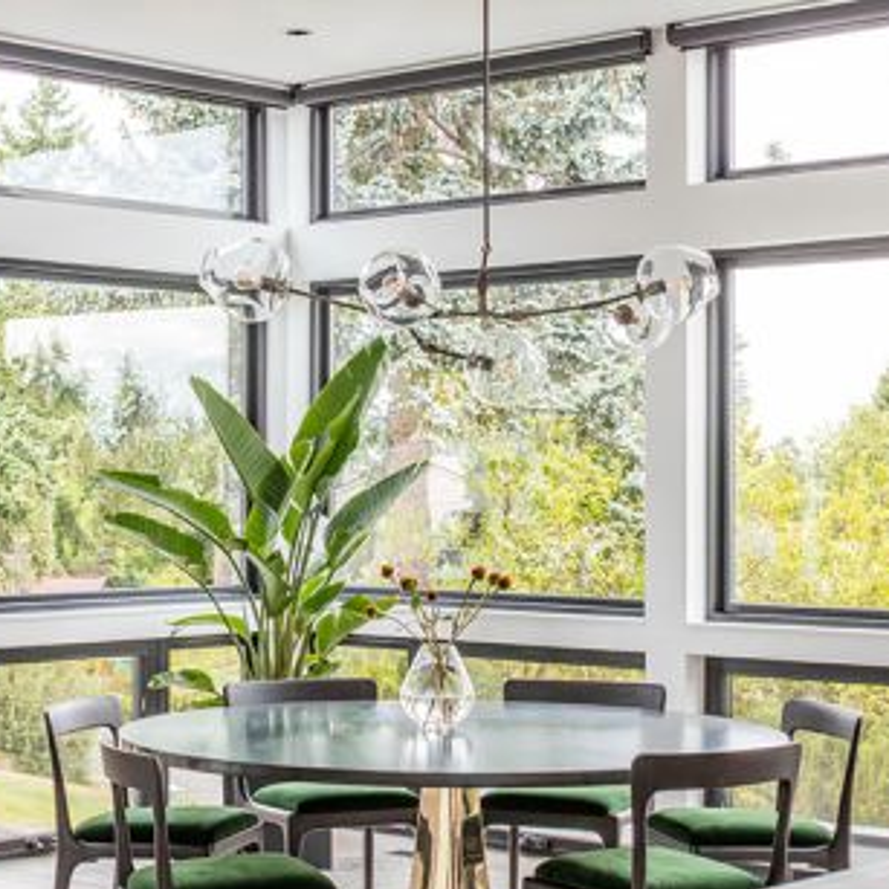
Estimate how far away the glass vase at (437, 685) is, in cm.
578.9
